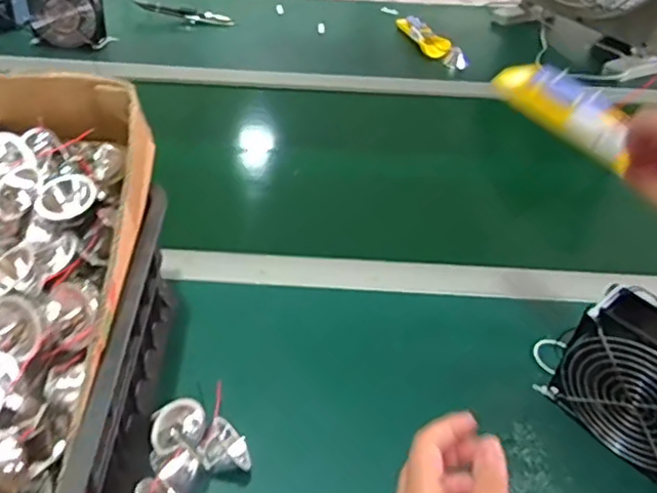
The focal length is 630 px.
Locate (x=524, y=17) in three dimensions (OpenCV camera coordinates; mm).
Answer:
(384, -452, 1215)

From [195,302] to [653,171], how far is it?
1.355 feet

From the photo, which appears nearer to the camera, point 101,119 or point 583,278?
point 101,119

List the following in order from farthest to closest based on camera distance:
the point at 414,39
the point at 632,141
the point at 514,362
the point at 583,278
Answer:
the point at 414,39 > the point at 583,278 > the point at 514,362 > the point at 632,141

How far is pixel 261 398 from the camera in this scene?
1.966 feet

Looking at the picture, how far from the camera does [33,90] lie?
1.631ft

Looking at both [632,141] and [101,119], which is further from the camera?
[101,119]

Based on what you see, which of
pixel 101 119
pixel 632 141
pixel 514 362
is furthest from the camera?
pixel 514 362

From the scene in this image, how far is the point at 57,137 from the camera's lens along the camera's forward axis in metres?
0.529

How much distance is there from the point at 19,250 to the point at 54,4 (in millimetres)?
703

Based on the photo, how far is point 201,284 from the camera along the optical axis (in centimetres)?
64.3

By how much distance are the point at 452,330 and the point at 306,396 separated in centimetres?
15.1

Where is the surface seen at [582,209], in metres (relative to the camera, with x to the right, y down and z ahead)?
(0.432, -0.068, 1.108)

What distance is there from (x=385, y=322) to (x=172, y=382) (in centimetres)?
20.9

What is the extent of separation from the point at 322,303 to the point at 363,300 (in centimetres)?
4.1

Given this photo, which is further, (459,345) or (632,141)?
(459,345)

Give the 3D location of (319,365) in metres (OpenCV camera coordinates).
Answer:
(-0.011, 0.111, 0.617)

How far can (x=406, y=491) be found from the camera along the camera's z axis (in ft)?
1.251

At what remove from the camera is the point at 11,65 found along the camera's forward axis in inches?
38.61

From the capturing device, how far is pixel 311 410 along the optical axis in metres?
0.608

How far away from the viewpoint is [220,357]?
1.942ft

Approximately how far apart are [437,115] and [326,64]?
1.003ft

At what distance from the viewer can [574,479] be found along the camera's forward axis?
1.748 feet
